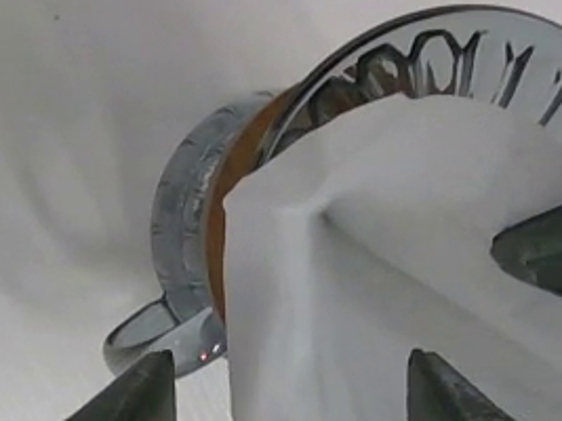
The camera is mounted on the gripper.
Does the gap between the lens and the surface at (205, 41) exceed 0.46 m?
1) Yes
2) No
2
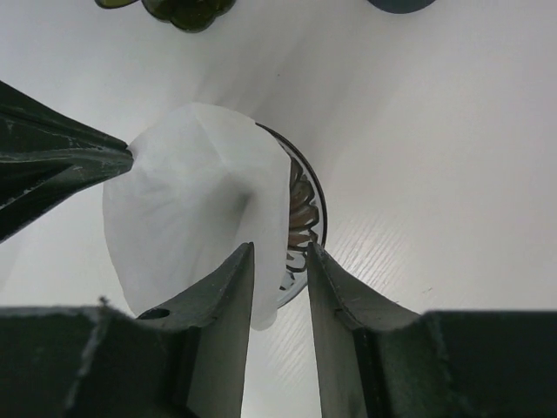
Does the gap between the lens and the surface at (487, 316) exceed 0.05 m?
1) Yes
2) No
2
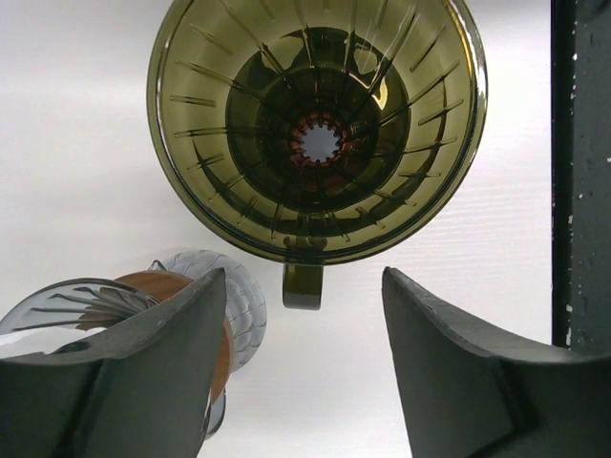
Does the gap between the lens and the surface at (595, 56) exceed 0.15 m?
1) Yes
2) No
1
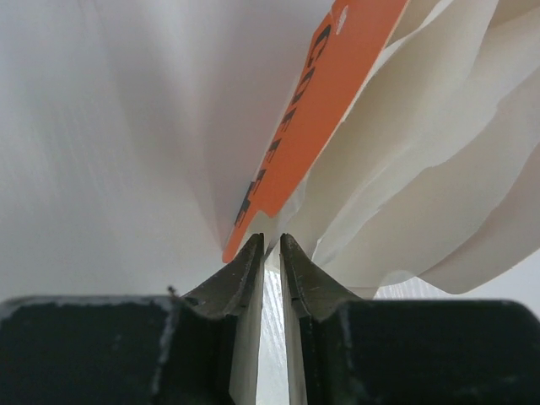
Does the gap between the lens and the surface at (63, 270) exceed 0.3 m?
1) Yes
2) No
2
